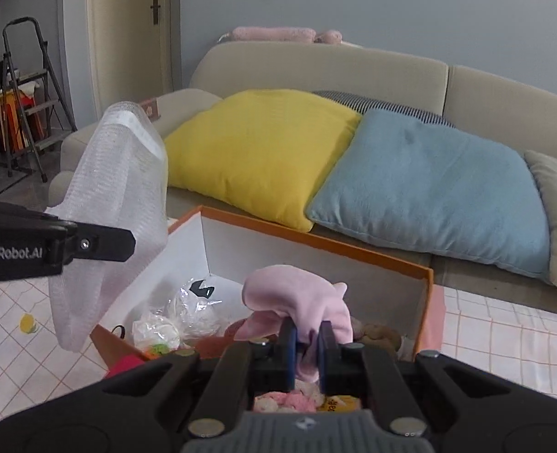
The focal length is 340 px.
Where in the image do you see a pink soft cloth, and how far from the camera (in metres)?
[298,300], 0.139 metres

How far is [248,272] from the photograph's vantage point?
462 millimetres

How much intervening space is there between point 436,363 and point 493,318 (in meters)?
0.43

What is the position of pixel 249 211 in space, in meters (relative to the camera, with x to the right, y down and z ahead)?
(-0.052, -0.027, 0.612)

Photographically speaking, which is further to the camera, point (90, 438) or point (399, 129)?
point (399, 129)

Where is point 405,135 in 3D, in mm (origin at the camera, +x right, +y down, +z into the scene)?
(253, -186, 647)

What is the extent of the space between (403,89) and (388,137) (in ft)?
1.71

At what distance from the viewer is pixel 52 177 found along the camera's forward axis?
1848 mm

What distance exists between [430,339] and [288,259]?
207mm

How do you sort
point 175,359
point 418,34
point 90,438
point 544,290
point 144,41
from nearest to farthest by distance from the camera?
point 90,438 → point 175,359 → point 544,290 → point 418,34 → point 144,41

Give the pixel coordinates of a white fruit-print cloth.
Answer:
(543, 365)

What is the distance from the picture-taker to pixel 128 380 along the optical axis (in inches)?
2.85

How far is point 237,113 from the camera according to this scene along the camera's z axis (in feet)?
2.48

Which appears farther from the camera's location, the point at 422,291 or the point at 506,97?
the point at 506,97

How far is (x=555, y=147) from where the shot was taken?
2.781 ft

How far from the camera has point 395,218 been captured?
1.667 feet

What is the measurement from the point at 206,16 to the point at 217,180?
120.6 centimetres

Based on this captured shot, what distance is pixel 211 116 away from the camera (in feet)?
2.49

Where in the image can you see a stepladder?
[25, 89]

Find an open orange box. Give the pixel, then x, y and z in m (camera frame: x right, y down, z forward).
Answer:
(426,287), at (0.149, 0.060, 0.323)

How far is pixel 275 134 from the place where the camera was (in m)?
0.66
